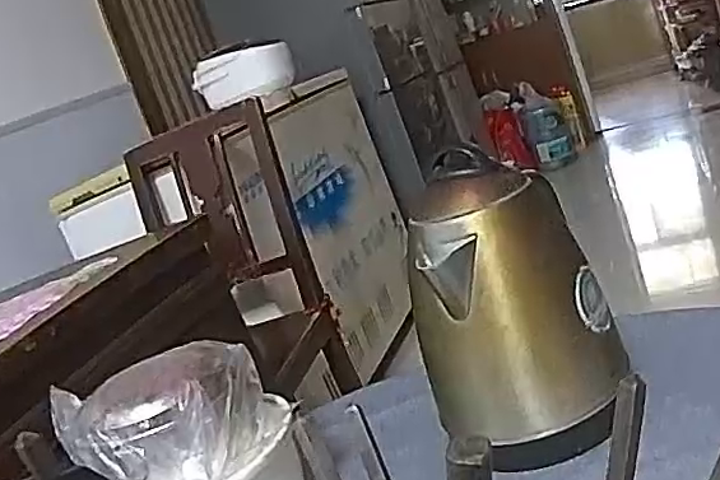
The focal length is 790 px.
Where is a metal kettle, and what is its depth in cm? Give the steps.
Location: (521, 344)
Edge pixels: (417, 334), (594, 275)
Size in the image = sqrt((594 - 417)**2 + (334 - 275)**2) = 187 px
True size ~ 13.7 cm
Distance from the camera = focal length * true size / size in the image = 790 * 13.7 / 187 = 57.9 cm
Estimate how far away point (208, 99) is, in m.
2.345
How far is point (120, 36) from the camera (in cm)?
239.4
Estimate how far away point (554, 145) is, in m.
4.060
